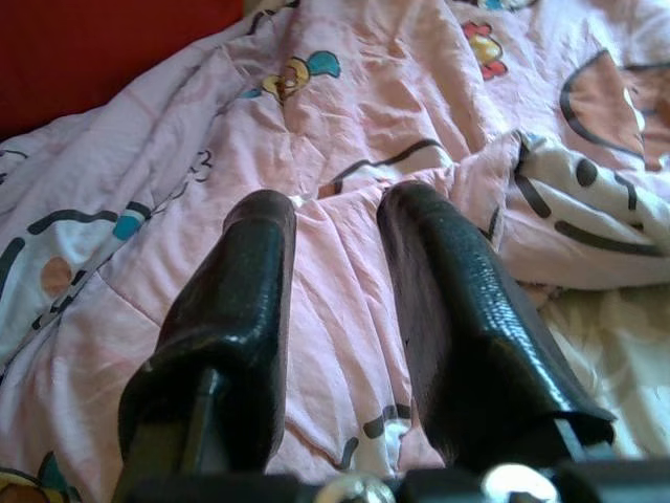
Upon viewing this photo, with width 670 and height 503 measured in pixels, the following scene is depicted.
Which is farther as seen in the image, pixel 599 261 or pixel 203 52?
pixel 203 52

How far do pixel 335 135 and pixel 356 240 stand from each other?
0.188m

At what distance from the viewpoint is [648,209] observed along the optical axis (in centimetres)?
31.7

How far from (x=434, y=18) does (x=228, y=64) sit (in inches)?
11.34

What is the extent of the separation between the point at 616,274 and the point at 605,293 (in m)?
0.031

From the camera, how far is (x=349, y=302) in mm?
301

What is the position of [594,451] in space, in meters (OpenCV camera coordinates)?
(0.040, 0.031, 0.063)

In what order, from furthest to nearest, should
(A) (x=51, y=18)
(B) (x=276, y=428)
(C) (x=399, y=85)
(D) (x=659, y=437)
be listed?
1. (C) (x=399, y=85)
2. (A) (x=51, y=18)
3. (D) (x=659, y=437)
4. (B) (x=276, y=428)

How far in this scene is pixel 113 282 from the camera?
37.7cm

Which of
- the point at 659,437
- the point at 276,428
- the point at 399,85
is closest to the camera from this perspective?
the point at 276,428

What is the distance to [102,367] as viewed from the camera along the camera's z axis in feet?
1.110

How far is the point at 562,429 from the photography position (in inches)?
2.45

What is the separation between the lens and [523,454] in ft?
0.224

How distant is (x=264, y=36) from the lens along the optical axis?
576 millimetres

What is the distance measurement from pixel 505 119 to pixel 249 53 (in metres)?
0.341

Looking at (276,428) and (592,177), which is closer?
(276,428)

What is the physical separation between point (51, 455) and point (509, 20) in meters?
0.730

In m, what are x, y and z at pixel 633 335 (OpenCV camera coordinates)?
(0.246, 0.072, 0.336)

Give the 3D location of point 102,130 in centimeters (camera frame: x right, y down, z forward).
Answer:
(-23.4, -11.9, 42.8)

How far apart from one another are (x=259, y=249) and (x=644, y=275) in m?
0.373

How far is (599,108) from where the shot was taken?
1.548ft

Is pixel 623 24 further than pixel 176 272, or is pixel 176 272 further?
pixel 623 24

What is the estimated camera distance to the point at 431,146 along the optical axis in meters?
0.438
